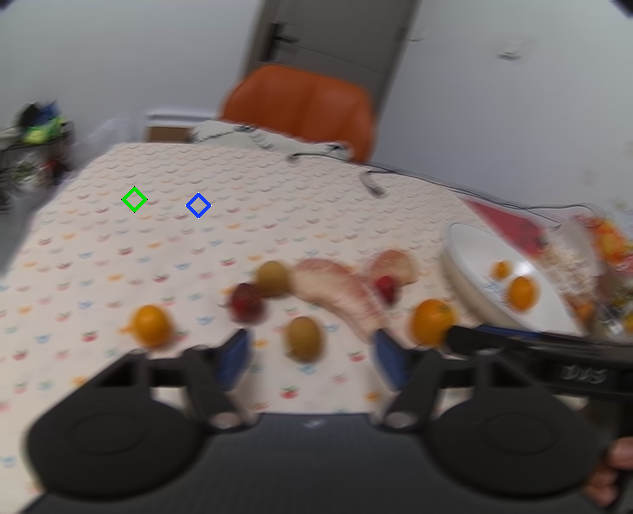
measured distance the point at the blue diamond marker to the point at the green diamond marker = 0.075 m
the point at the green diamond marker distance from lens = 0.268 m
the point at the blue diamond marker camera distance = 0.291 m
